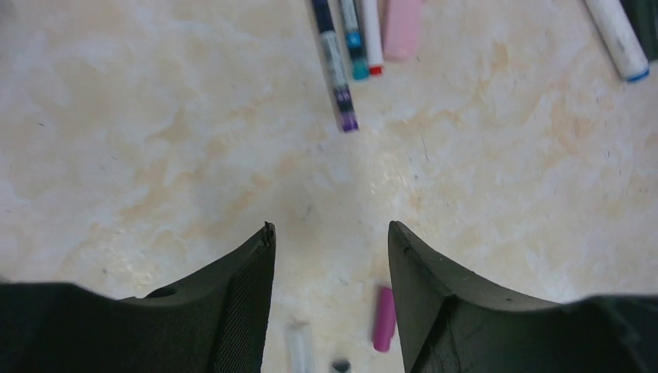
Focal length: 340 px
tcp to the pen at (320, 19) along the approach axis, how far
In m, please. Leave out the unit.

0.119

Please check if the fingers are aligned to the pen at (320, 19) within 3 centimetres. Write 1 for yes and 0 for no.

0

